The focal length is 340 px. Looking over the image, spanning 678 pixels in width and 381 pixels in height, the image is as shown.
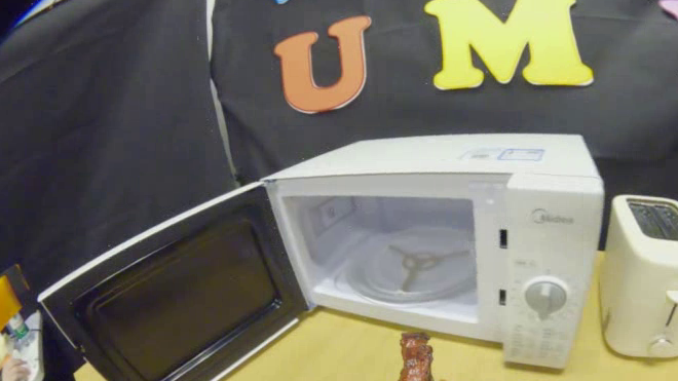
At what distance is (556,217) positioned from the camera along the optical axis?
0.221 m

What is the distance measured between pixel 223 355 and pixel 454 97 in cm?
71.1

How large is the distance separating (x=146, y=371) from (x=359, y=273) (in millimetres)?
372

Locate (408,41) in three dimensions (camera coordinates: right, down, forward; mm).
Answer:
(141, -415, 709)

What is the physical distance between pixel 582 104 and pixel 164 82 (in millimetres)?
1154

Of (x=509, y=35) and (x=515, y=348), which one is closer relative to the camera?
(x=515, y=348)

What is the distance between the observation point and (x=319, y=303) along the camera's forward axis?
490mm

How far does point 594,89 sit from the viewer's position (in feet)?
1.592

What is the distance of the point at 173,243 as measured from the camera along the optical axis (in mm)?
357

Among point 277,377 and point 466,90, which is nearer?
point 277,377

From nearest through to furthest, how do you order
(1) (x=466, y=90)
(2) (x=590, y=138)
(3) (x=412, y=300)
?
(3) (x=412, y=300) < (2) (x=590, y=138) < (1) (x=466, y=90)

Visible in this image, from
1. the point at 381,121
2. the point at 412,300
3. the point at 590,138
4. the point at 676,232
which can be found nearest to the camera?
the point at 676,232

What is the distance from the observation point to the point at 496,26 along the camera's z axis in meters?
0.580

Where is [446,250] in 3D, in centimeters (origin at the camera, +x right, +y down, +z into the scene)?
(19.1, 11.8, 55.3)

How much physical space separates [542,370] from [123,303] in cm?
49.9

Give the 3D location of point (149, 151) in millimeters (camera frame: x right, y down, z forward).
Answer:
(-634, -180, 963)

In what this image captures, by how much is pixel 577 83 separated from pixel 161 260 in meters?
0.774

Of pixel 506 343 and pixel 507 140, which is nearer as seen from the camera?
pixel 506 343

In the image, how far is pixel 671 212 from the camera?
0.281m

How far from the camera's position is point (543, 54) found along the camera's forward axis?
537 millimetres

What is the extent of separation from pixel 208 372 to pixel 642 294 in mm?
551

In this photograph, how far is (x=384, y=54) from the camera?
2.459ft

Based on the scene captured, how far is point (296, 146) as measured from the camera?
93.3 cm
